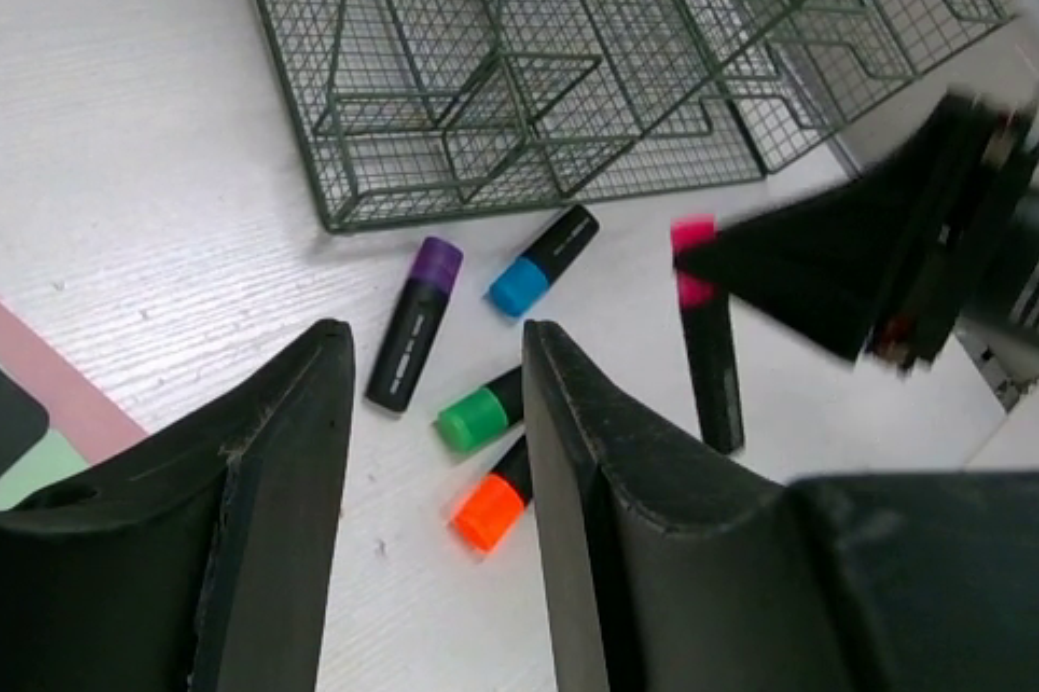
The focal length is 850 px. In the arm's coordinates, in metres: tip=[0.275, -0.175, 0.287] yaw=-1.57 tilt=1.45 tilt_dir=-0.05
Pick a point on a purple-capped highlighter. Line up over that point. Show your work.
Purple-capped highlighter: pixel (423, 300)
Spot straight below the gripper: (170, 584)
Error right in the picture ≈ 0.106 m
Error up in the picture ≈ 0.154 m
Picture right, in the arm's axes = (cos(yaw), sin(yaw)) = (cos(-1.57), sin(-1.57)) = (0.001, -1.000)
Picture up, in the arm's axes = (-sin(yaw), cos(yaw)) = (1.000, 0.001)
Move = error right × picture right + error up × picture up = 0.106 × (0.001, -1.000) + 0.154 × (1.000, 0.001) = (0.154, -0.106) m
Goal = tip + move = (0.275, -0.175) + (0.154, -0.106) = (0.429, -0.281) m
Length of the move = √(0.154² + (-0.106)²) = 0.187 m
Already lined up (within 0.02 m)? 0.187 ≥ 0.02, so no
